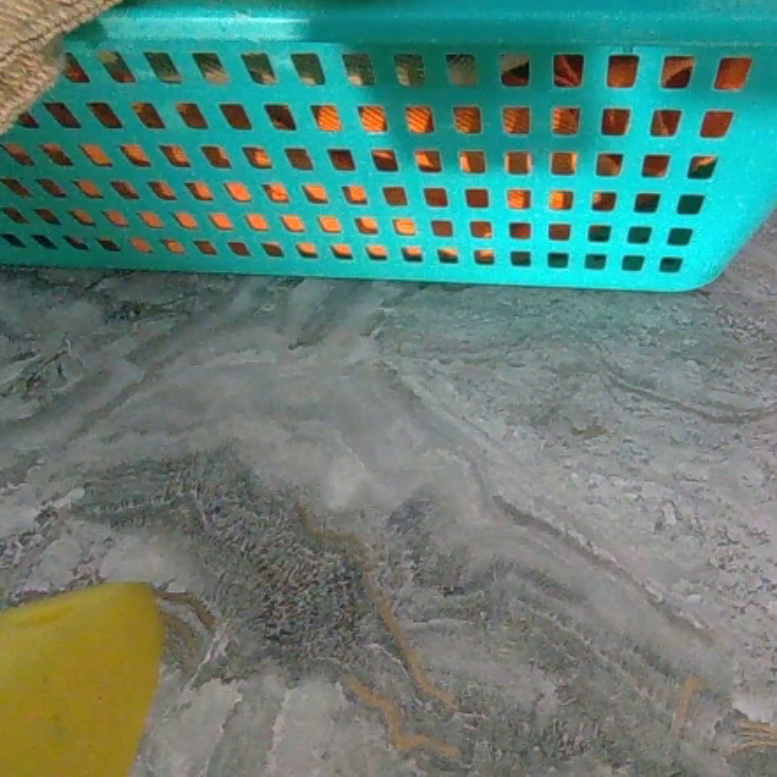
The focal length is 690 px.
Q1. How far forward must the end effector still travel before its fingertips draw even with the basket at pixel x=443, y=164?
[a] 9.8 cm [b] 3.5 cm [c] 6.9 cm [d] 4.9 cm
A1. [a]

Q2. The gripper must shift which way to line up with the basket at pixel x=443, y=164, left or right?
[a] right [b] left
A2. [b]

